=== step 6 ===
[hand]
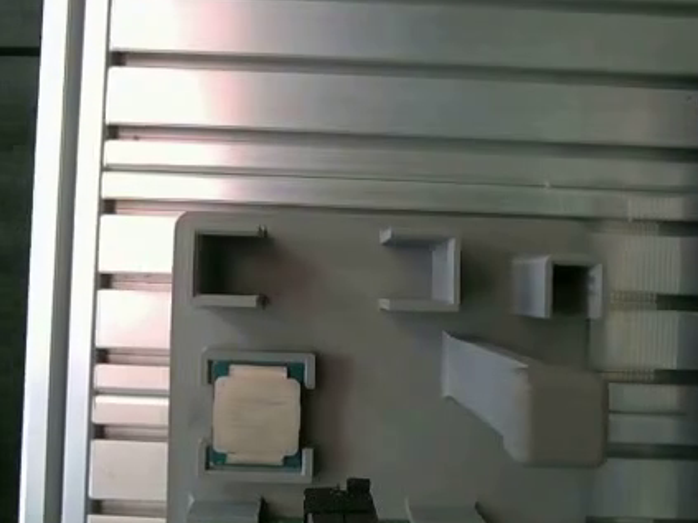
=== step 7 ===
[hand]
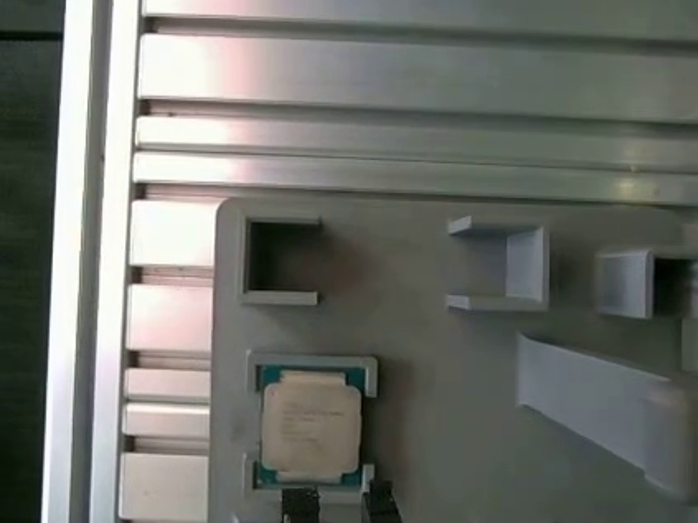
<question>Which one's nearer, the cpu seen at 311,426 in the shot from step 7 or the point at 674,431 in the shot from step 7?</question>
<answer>The point at 674,431 in the shot from step 7.</answer>
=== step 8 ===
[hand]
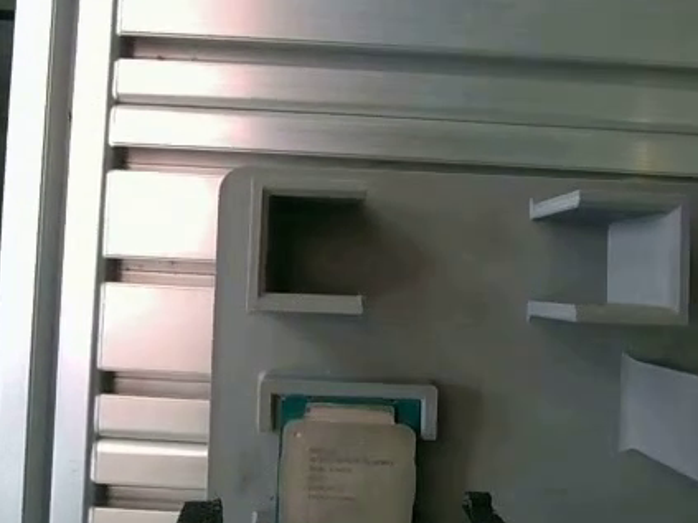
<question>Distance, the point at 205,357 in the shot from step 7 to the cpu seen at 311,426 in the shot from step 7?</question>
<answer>About 61 mm.</answer>
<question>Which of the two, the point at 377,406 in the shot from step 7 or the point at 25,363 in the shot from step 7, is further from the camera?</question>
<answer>The point at 25,363 in the shot from step 7.</answer>
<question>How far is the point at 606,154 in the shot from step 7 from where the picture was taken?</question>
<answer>About 320 mm.</answer>
